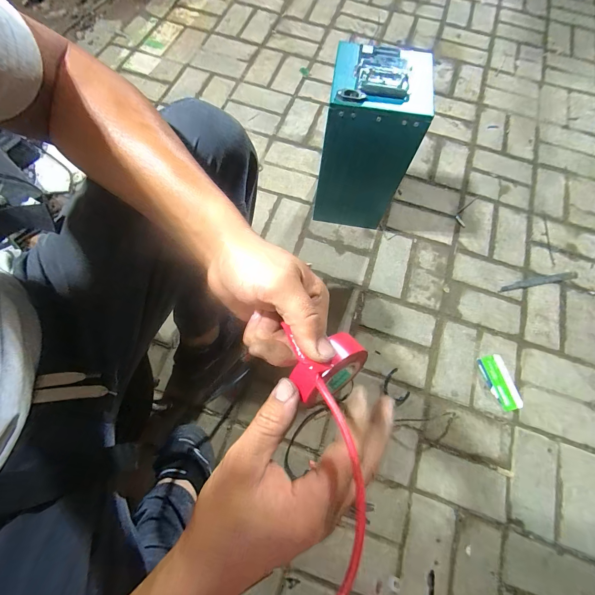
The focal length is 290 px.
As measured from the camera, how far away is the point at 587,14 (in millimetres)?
1102

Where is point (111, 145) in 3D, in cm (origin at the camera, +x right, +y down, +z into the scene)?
(-14.9, -12.2, 23.0)

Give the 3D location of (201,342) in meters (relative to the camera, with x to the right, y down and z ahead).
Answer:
(-0.183, 0.085, 0.549)

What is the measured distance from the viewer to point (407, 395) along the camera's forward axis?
25.56 inches

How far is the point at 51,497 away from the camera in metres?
0.262

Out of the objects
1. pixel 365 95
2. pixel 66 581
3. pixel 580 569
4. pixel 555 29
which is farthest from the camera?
pixel 555 29

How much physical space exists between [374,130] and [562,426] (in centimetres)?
74.6

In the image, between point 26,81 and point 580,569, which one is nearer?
point 26,81

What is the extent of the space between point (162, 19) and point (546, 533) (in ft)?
6.164

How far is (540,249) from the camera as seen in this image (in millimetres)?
784

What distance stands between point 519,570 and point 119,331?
82.9 cm

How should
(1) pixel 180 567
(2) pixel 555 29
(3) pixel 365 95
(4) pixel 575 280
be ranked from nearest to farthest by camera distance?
(1) pixel 180 567 → (3) pixel 365 95 → (4) pixel 575 280 → (2) pixel 555 29

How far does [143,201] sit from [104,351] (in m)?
0.199

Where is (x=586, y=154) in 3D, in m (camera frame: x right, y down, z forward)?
(0.912, -0.453, 0.907)

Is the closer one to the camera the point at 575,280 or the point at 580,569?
the point at 580,569

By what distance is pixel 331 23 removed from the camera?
105.4cm

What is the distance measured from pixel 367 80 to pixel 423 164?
45.6 cm

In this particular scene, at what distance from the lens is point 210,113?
11.73 inches

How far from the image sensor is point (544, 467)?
60.6cm

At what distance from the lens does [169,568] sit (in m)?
0.159

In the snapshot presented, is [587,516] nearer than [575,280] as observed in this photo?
Yes

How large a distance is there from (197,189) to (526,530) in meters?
0.840

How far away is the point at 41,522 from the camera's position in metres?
0.253
